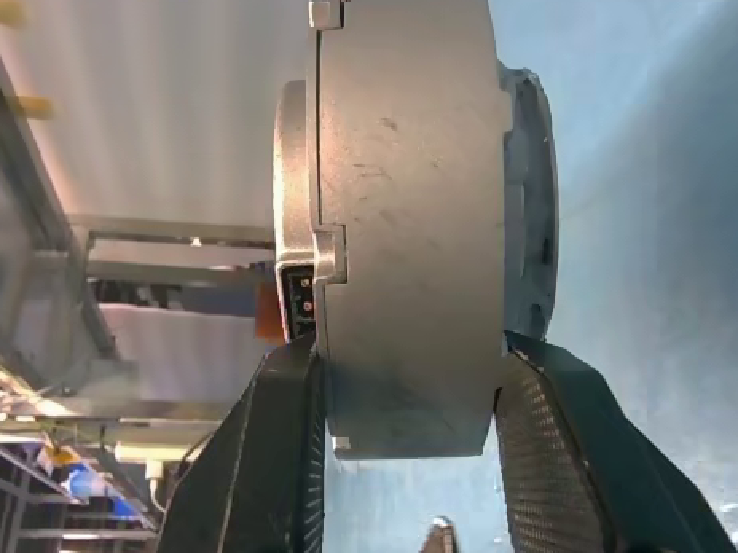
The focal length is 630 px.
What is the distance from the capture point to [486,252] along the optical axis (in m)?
0.086

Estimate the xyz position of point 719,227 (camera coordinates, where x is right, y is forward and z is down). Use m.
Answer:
(0.089, 0.164, -0.013)

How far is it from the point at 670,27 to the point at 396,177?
15.4 cm

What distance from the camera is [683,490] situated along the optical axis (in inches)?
2.58

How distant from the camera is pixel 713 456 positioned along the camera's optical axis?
0.522ft

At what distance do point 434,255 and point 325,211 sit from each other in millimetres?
16

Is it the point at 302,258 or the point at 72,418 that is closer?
the point at 302,258

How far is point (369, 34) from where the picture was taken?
0.304 ft

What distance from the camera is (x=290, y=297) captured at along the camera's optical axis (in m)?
0.102

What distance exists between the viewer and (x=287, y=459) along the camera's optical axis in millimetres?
68

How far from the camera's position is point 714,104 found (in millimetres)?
171

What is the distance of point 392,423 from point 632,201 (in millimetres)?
141

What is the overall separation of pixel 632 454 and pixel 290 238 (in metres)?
0.054

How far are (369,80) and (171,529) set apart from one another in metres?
0.063

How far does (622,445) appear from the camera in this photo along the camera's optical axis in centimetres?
6.9

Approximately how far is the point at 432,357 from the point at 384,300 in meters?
0.011

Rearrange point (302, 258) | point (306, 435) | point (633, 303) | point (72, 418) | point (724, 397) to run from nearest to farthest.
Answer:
1. point (306, 435)
2. point (302, 258)
3. point (724, 397)
4. point (633, 303)
5. point (72, 418)

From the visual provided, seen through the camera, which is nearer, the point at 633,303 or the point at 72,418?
the point at 633,303

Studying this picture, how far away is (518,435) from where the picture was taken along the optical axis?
0.086 metres

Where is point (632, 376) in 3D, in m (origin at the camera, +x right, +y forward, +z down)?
(0.079, 0.193, 0.030)

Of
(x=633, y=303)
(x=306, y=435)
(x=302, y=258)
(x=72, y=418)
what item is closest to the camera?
(x=306, y=435)

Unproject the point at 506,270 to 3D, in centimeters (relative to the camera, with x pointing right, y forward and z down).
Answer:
(2.2, 10.3, -0.1)

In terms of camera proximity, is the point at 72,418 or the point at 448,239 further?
the point at 72,418
